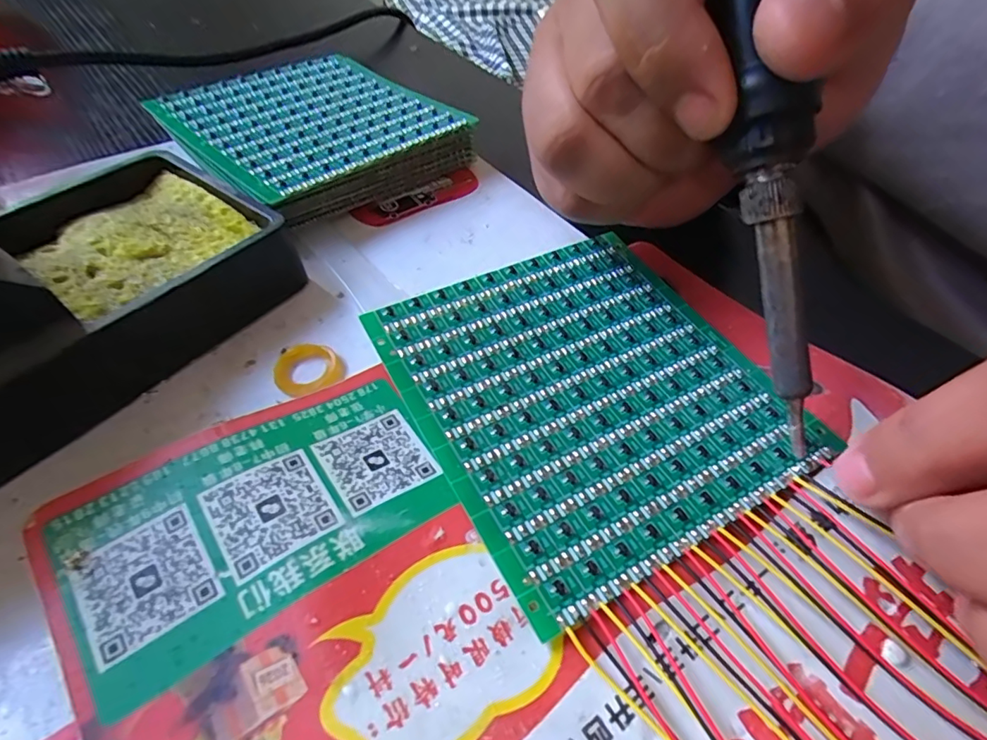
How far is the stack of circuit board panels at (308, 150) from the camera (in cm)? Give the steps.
Edges: (143, 103), (475, 124)
Actual size ≈ 13.9 cm
Size in the image = √((475 - 143)² + (124 - 103)²) = 333 px
Focal length ≈ 530 px
Depth = focal length × actual size / size in the image = 530 × 13.9 / 333 = 22.1 cm
